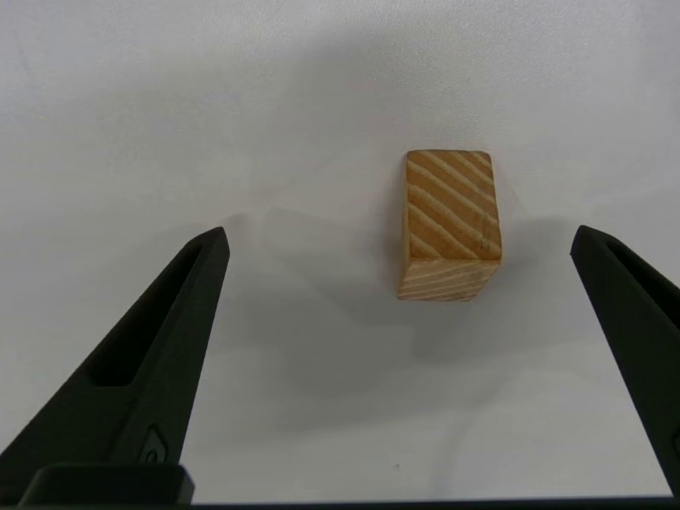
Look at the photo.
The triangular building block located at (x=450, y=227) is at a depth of 11.9 cm.
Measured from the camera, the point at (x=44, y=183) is 13.9 cm away.
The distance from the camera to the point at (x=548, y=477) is 17.4 cm.
